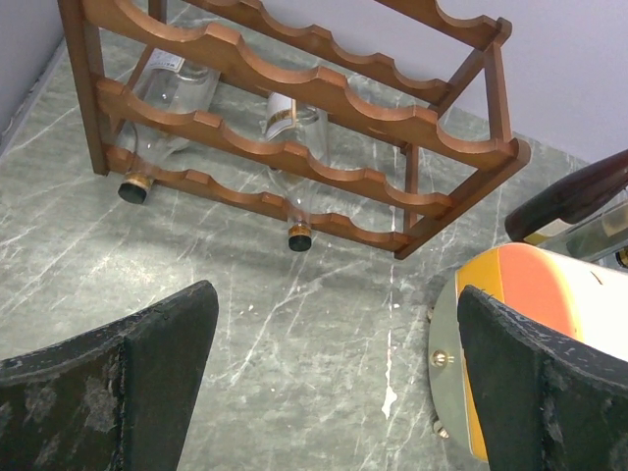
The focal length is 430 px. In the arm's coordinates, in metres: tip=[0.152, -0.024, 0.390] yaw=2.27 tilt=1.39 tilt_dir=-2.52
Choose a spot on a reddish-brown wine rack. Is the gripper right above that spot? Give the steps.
Reddish-brown wine rack: pixel (209, 44)
Spot straight below the gripper: (204, 404)
Error right in the image ≈ -0.068 m
Error up in the image ≈ 0.248 m
Image right, in the arm's axes = (cos(yaw), sin(yaw)) = (cos(2.27), sin(2.27)) = (-0.644, 0.765)
Image up, in the arm's axes = (-sin(yaw), cos(yaw)) = (-0.765, -0.644)
Move = error right · image right + error up · image up = -0.068 · (-0.644, 0.765) + 0.248 · (-0.765, -0.644) = (-0.146, -0.212) m
Goal = tip + move = (0.152, -0.024) + (-0.146, -0.212) = (0.006, -0.236) m
Distance to move = √((-0.146)² + (-0.212)²) = 0.257 m
Lined up (within 0.02 m)? 0.257 ≥ 0.02, so no
